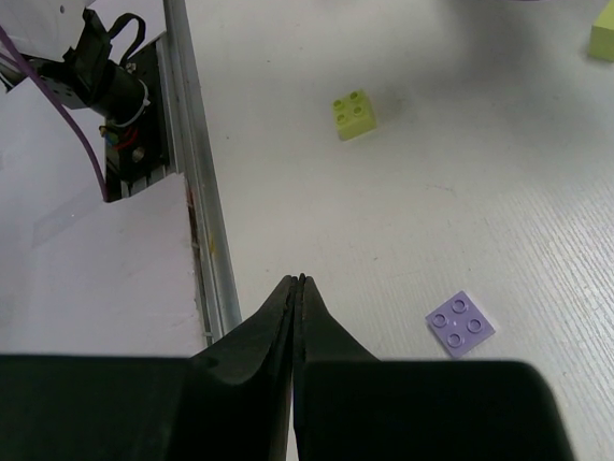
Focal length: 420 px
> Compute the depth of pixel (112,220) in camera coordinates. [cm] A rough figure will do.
Approximately 51 centimeters.
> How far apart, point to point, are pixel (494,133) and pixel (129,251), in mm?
That's roughly 388 millimeters.
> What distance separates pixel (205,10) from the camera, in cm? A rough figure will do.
Pixel (205,10) sits about 56 centimeters away.
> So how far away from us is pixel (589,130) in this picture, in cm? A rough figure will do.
Looks like 29 centimeters.
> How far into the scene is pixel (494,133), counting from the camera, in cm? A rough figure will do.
32 centimeters, roughly.
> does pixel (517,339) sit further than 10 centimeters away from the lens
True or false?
True
